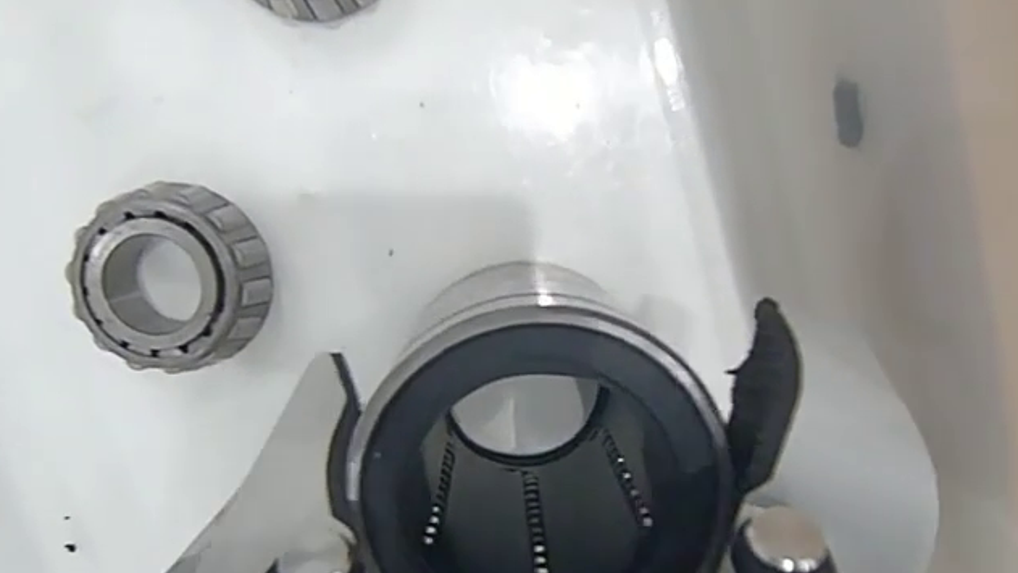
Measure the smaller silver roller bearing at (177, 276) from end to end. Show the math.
Real size ≈ 3.7 cm
Opposite edges: (68, 276), (271, 276)
Size in the image = 271 - 68 = 203 px
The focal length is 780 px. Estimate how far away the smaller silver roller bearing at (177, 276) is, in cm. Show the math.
Distance = focal length × real size / size in the image = 780 × 3.7 / 203 = 14.2 cm
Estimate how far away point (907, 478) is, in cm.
9.0
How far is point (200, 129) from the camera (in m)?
0.15
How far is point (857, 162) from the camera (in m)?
0.11
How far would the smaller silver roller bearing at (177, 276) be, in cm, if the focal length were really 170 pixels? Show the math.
Distance = focal length × real size / size in the image = 170 × 3.7 / 203 = 3.1 cm
